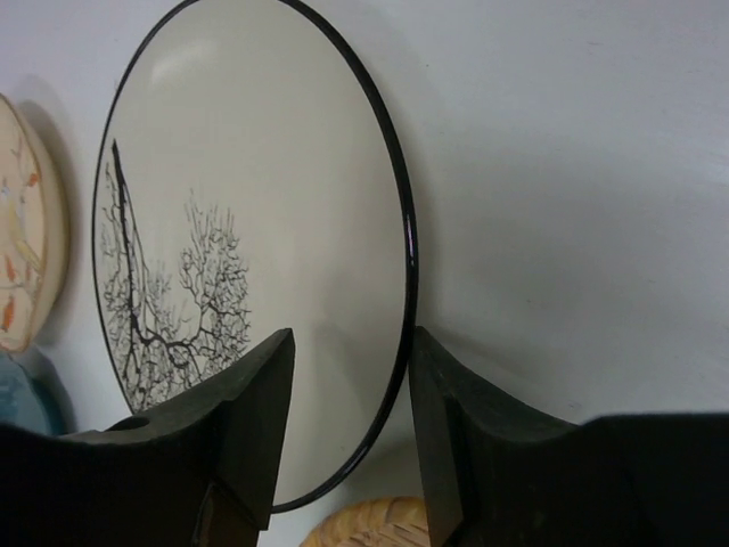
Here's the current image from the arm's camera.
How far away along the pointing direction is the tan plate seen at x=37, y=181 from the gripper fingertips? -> about 0.19 meters
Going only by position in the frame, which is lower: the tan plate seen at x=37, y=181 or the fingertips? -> the fingertips
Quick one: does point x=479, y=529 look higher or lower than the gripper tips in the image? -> lower
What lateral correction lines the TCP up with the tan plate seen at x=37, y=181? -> left 0.24 meters
